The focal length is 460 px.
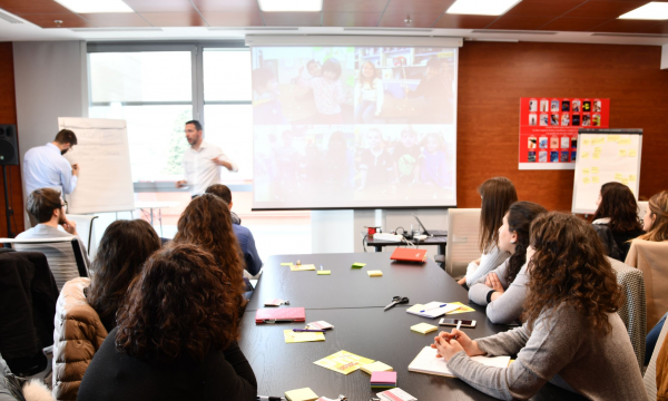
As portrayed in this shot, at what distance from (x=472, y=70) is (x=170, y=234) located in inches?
185

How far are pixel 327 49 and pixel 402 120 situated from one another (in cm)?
126

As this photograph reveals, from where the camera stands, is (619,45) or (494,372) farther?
(619,45)

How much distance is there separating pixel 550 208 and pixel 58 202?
18.3 feet

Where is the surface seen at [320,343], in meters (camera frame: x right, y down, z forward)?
(-0.05, 0.56, 1.78)

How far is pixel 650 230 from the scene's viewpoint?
9.55 feet

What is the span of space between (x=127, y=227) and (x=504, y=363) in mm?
1421

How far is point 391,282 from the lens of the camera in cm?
265

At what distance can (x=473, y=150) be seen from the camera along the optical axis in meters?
5.94

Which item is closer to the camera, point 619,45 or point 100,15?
point 100,15

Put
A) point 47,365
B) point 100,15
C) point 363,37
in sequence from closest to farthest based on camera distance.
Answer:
point 47,365, point 100,15, point 363,37

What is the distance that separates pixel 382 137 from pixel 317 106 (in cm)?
88

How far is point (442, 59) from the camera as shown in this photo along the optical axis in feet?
18.6

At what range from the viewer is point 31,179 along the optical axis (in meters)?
5.18

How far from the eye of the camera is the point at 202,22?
16.4 feet

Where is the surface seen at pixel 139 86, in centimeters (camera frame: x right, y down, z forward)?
(-250, -147, 591)

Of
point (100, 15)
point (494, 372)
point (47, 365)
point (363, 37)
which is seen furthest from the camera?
point (363, 37)

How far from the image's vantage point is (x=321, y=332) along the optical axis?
1887 millimetres

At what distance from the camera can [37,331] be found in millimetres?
2457

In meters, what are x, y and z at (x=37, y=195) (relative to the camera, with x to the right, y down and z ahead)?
(-2.06, -0.03, 3.20)

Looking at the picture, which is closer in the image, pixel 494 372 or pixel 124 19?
pixel 494 372

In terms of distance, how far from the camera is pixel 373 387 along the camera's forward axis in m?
1.41

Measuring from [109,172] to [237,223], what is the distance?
3.07m
